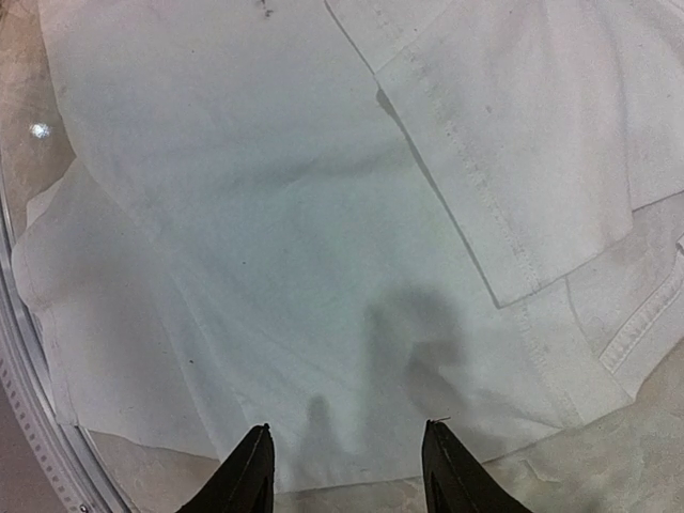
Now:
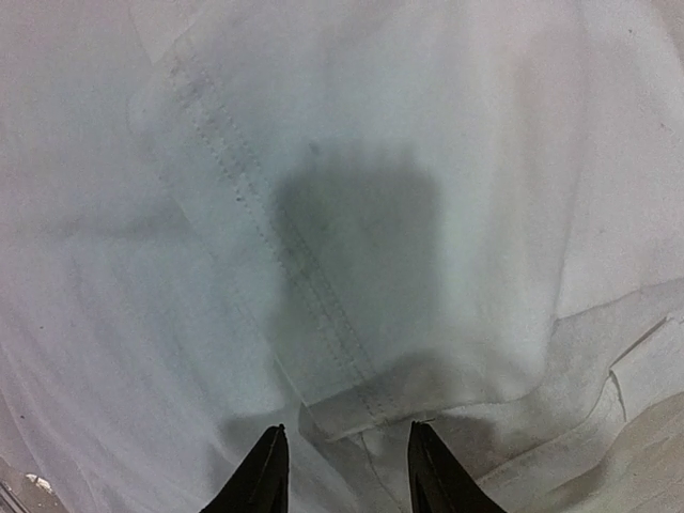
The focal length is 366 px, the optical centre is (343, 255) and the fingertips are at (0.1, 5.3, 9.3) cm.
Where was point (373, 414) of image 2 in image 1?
[529, 279]
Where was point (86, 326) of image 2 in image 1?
[299, 250]
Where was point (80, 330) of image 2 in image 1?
[292, 255]
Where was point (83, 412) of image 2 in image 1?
[273, 339]
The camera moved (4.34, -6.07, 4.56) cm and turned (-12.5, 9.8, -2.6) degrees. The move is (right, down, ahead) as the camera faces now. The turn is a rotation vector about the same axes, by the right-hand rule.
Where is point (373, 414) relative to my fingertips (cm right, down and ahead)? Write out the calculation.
In image 1: (529, 279)
Lens distortion: noticeable, but triangulation still works here
Without the rotation = (529, 279) rotated by (12.5, -9.8, 2.6) degrees = (457, 206)
Disparity in y = 206 - 414 = -208 px
Pixels from centre = 206 - 255 = -49 px
Depth = (focal length * move down - pixels from centre * move ahead) / disparity = (366 * (-6.07) - (-49) * 4.56) / (-208) = (-2221.62 - (-223.44)) / (-208) = -1998.18 / (-208) = 9.6 cm
Right of the camera ~ 0.8 cm
Down from the camera ~ 4.5 cm
From the fingertips = (right, down, depth) - fingertips = (0.8, 4.5, 9.6) - (0.1, 5.3, 9.3) = (0.7, -0.8, 0.3) cm
Between the fingers? maybe
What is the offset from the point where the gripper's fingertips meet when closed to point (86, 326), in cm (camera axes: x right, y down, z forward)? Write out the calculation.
In image 1: (299, 250)
Lens distortion: too large to triangulate
Depth by eye ~ 10.1 cm
Right of the camera ~ -8.8 cm
Down from the camera ~ 2.4 cm
From the fingertips = (right, down, depth) - fingertips = (-8.8, 2.4, 10.1) - (0.1, 5.3, 9.3) = (-8.9, -2.9, 0.8) cm
Between the fingers? no
